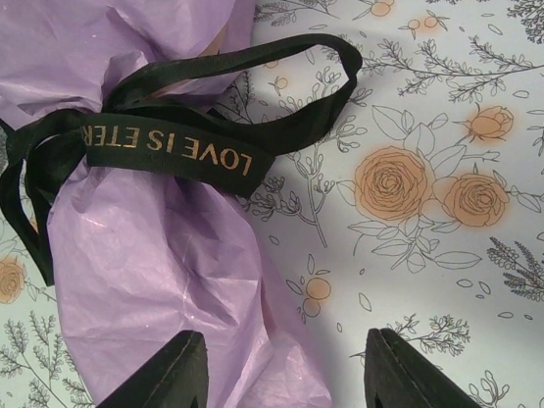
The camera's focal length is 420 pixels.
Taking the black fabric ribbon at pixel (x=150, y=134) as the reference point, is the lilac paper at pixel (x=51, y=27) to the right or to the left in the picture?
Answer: left
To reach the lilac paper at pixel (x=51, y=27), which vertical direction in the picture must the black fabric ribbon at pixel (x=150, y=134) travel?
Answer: up
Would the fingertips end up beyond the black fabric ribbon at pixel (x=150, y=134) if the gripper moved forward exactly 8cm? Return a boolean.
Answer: false
